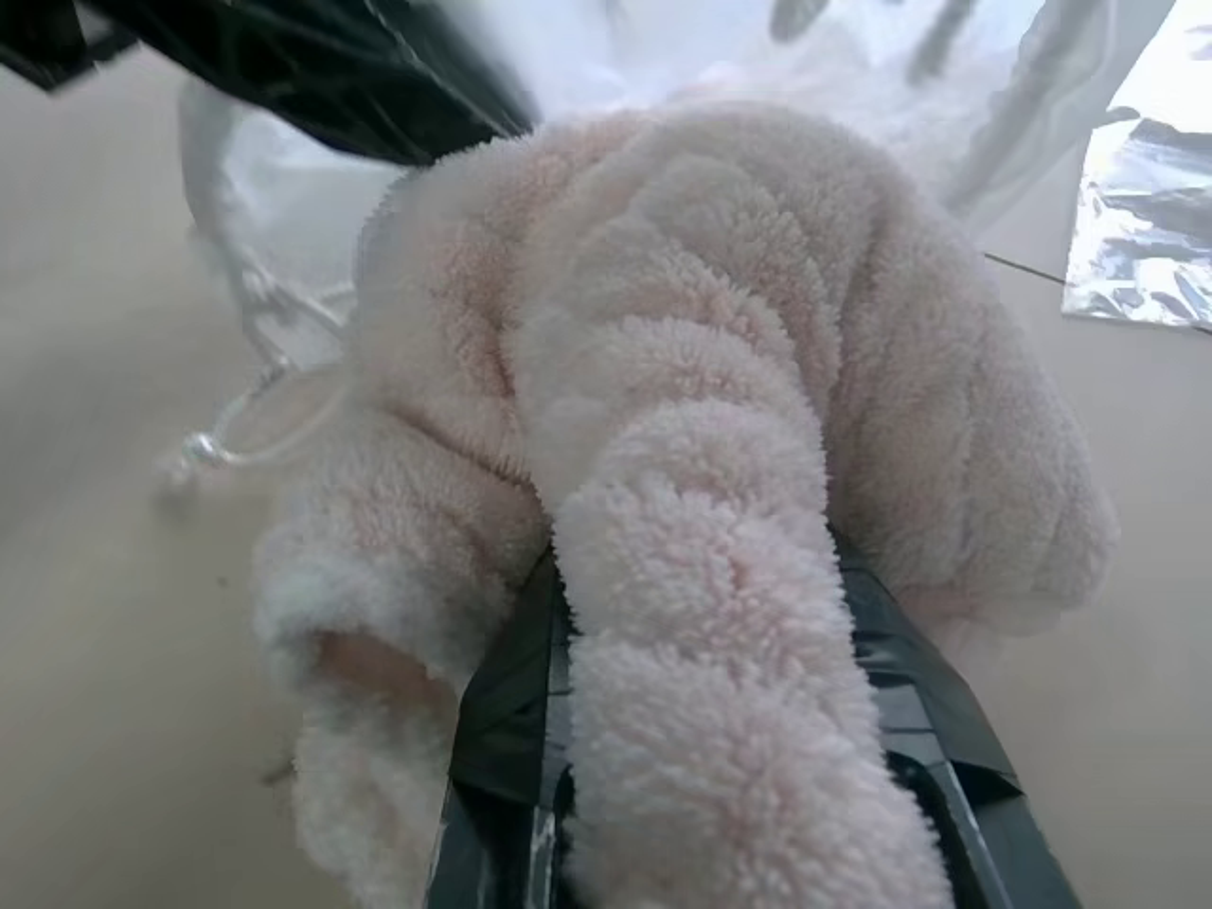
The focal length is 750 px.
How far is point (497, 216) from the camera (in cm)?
8.8
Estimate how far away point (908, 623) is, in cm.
6.7
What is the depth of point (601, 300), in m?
0.07
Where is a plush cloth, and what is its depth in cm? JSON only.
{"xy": [667, 339], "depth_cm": 6.7}
